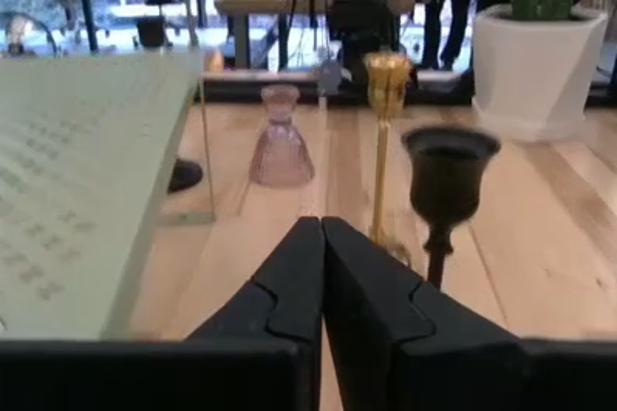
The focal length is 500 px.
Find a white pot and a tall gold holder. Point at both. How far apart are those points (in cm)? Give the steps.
White pot: at (537, 57), depth: about 56.6 cm
Tall gold holder: at (388, 65), depth: about 33.3 cm
Gap in the image plane: about 22.8 cm
Depth gap = 56.6 - 33.3 = 23.3 cm
Total distance = sqrt(gap in the image plane^2 + depth gap^2) = sqrt(22.8^2 + 23.3^2) = 32.6 cm
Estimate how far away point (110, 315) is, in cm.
14.1
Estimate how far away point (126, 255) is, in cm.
16.5
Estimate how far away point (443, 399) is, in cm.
4.5
